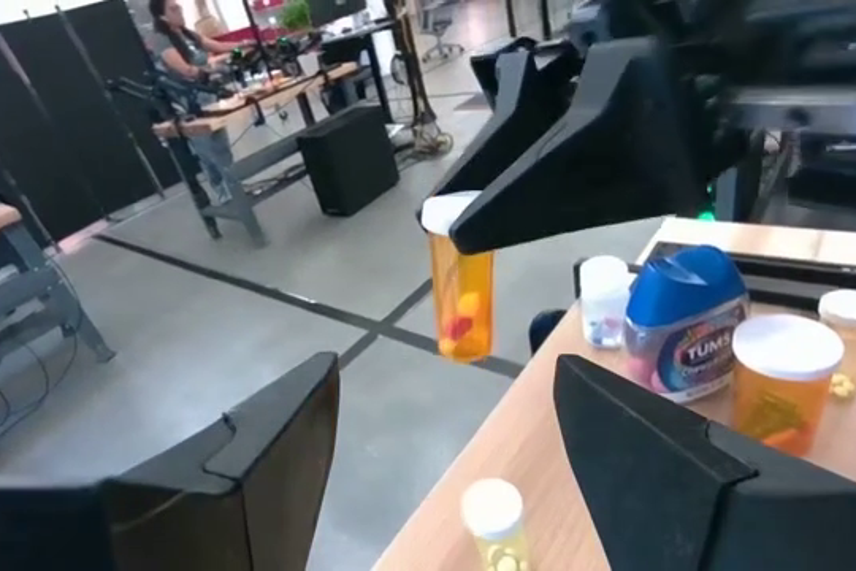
Question: Do you know how far the fingertips are from the blue bottle @ (687, 318)? Use inches.
Answer: 8.8

